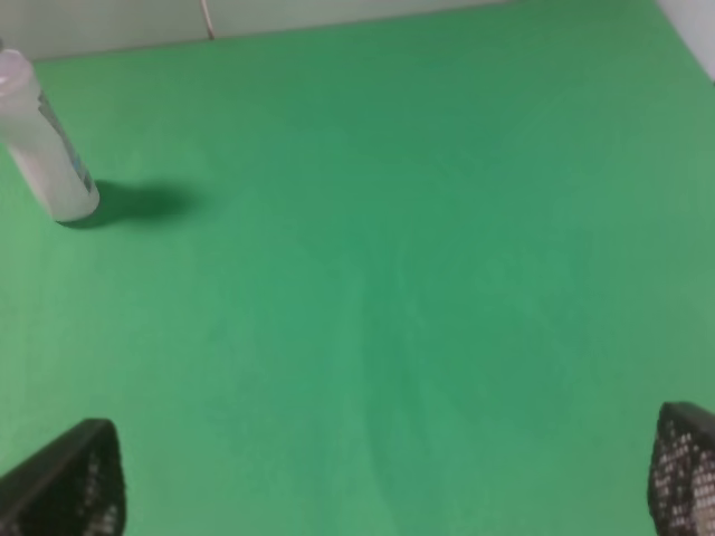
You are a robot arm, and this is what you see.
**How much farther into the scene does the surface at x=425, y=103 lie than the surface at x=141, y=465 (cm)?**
20.4 centimetres

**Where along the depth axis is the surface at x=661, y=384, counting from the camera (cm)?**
40.0 centimetres

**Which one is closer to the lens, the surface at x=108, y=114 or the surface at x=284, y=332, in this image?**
the surface at x=284, y=332

